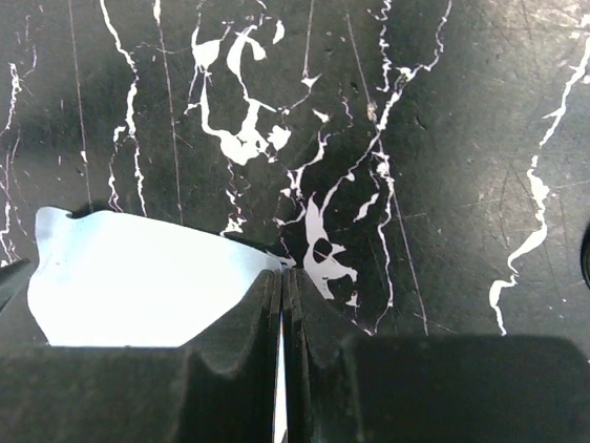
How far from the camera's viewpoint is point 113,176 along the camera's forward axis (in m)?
0.157

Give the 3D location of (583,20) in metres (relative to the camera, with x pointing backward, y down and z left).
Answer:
(-0.099, -0.048, -0.069)

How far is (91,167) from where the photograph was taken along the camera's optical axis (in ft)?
0.518

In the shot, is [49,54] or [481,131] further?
[49,54]

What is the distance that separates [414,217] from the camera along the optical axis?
0.131 metres

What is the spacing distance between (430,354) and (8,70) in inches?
7.00

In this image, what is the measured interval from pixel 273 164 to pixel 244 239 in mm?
32

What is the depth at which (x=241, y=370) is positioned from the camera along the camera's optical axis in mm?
59

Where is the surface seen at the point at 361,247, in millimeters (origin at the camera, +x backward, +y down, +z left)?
(-140, 9, -23)

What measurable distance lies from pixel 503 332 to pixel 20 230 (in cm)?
20.2

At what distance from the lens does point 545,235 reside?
0.401 feet

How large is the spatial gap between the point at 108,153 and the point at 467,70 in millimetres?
124

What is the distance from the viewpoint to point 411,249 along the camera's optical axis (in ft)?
0.445

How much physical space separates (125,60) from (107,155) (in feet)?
0.121

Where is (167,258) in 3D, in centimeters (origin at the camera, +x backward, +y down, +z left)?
(-16.5, 1.5, 5.1)

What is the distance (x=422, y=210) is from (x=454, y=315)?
0.040m

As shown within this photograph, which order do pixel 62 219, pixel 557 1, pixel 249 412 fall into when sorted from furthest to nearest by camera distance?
pixel 62 219, pixel 557 1, pixel 249 412

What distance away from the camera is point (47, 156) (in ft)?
0.531

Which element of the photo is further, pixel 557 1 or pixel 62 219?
pixel 62 219

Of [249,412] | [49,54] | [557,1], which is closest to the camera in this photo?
[249,412]

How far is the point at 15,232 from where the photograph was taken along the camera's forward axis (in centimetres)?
18.5

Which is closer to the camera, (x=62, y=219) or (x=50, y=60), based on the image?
(x=50, y=60)

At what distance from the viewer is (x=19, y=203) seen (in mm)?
177
